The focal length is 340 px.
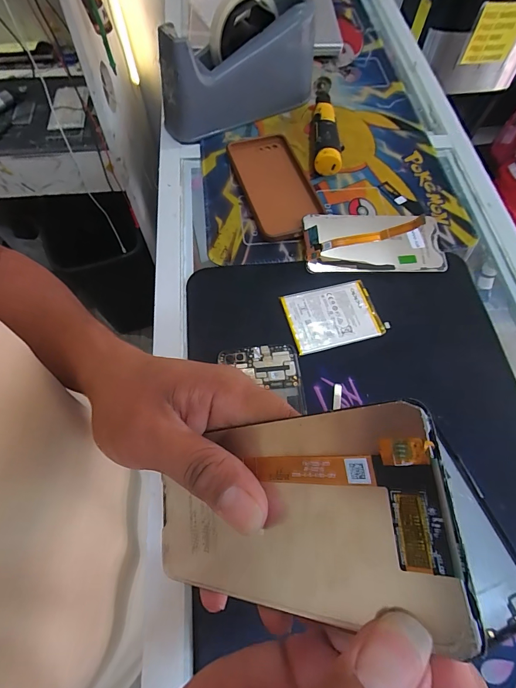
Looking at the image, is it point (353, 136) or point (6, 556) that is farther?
point (353, 136)

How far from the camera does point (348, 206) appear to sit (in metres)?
0.39

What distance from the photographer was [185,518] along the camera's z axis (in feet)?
0.58

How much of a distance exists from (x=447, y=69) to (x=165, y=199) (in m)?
0.91

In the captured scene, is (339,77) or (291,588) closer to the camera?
(291,588)

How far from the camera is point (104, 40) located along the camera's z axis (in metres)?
0.70

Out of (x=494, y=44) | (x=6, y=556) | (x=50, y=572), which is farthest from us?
(x=494, y=44)

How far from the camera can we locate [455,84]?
90.4 cm

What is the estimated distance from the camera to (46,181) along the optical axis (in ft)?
2.87

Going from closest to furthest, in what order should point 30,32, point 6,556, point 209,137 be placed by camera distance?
point 6,556
point 209,137
point 30,32

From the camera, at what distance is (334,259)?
348mm

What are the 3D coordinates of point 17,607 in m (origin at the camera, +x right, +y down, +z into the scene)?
(-0.113, 0.124, 0.160)

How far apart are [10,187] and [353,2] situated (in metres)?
0.88

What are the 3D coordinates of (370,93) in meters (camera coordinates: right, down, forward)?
(0.158, -0.352, 0.480)

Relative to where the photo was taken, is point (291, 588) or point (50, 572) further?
point (50, 572)

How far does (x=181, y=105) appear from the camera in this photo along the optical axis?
15.56 inches

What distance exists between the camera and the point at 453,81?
895 mm

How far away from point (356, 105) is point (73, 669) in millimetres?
639

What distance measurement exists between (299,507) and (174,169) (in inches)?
16.07

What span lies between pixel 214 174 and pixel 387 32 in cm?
41.4

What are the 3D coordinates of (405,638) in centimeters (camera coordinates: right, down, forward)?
(4.2, 8.3, 9.7)

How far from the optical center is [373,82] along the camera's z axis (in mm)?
497

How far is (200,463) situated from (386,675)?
0.292 ft
